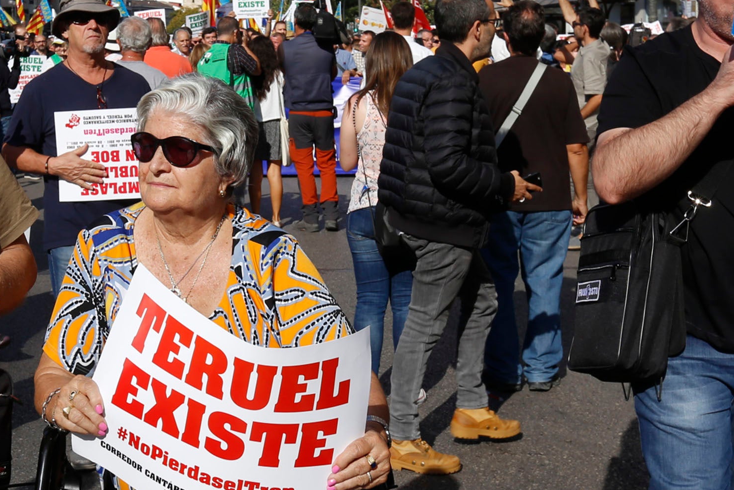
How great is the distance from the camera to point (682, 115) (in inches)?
113

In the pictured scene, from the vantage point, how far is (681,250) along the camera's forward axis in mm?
3157

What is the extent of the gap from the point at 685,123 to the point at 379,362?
14.0ft

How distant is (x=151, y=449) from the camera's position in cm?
235

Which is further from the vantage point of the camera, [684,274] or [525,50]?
[525,50]

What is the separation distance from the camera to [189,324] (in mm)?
2297

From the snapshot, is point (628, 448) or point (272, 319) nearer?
point (272, 319)

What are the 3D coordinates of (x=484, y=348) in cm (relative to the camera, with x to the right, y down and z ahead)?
(58, 52, 622)

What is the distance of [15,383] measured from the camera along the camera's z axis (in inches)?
278

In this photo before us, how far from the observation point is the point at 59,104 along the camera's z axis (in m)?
5.45

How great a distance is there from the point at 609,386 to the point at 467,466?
1.64m

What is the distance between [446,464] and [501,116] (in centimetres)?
196

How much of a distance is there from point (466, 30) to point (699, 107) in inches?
112

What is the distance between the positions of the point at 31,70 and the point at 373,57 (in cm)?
1128

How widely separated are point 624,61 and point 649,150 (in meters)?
0.42

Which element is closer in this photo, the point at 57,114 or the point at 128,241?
the point at 128,241

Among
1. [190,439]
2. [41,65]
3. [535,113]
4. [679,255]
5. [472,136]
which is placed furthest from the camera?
[41,65]

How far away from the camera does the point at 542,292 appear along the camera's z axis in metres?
6.89

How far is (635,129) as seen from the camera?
3.05m

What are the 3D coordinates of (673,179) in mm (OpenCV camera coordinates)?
(768, -170, 3139)

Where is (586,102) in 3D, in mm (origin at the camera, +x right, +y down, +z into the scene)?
(2106, -1396, 11870)

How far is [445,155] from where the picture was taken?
17.3ft

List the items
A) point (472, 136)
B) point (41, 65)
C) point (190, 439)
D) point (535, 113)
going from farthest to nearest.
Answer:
point (41, 65), point (535, 113), point (472, 136), point (190, 439)
